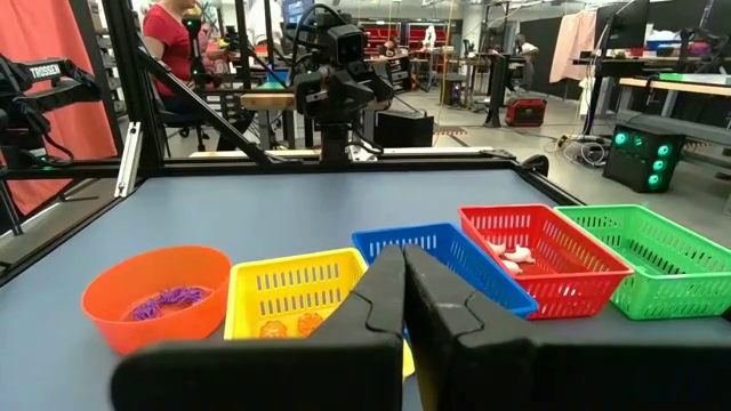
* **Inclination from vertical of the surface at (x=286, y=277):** 11 deg
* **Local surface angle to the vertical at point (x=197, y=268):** 18 deg
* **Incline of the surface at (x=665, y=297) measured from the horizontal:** 80 deg
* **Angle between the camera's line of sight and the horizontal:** 23 deg
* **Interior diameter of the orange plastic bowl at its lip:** 11 centimeters
